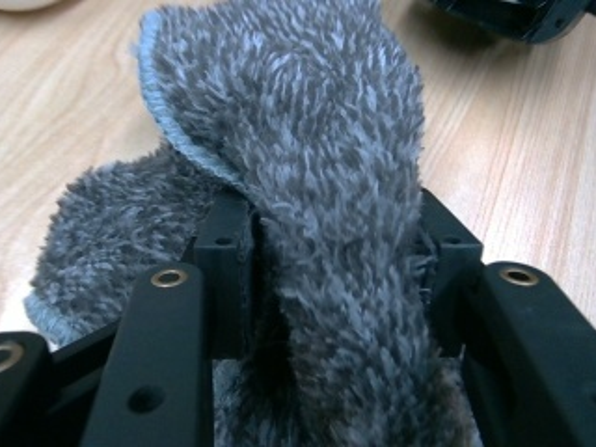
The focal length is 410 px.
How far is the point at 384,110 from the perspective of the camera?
0.090 metres

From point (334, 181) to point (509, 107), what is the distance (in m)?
0.134

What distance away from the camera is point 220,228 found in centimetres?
8.3

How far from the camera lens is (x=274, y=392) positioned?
91 millimetres

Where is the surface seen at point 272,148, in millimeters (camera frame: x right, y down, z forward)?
(-5, -16, 87)

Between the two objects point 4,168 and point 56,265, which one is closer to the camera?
point 56,265

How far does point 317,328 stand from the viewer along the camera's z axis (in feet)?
0.249

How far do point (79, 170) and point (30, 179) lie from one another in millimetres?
18

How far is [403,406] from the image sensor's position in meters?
0.072

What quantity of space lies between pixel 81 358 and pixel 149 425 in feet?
0.089

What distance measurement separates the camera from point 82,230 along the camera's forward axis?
119 mm

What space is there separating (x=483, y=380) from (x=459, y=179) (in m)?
0.107

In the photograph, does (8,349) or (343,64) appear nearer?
(8,349)

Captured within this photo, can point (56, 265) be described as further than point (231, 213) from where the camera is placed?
Yes

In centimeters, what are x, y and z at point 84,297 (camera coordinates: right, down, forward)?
(-5.7, 2.0, 10.7)

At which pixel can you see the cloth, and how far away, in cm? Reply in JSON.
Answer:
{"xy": [310, 187], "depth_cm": 8.2}

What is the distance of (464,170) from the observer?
16.0 centimetres

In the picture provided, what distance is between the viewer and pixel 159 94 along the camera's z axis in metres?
0.101
